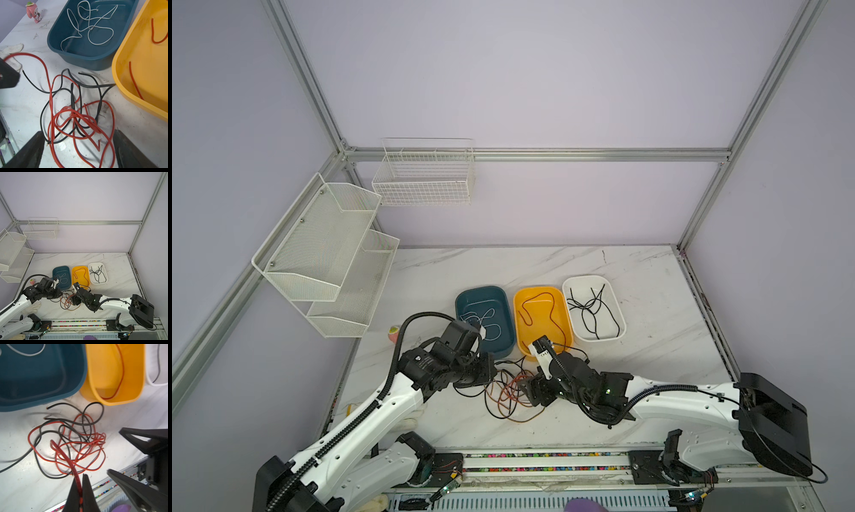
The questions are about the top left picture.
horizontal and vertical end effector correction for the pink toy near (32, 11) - left by 15.8 cm, then up by 14.5 cm
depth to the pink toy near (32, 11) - 34.3 cm
